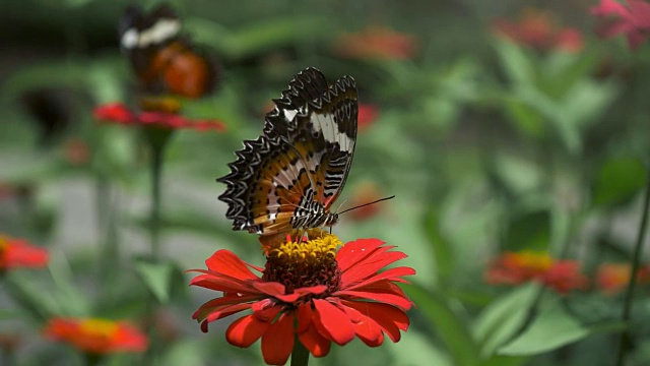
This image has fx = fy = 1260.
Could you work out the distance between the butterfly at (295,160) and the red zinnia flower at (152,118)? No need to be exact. Approx. 11 centimetres.
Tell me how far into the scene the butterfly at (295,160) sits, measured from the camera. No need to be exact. Approx. 36 centimetres.
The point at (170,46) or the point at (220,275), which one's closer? The point at (220,275).
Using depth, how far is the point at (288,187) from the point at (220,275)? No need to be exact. Approx. 4 centimetres.
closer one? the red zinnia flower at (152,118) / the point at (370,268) The point at (370,268).
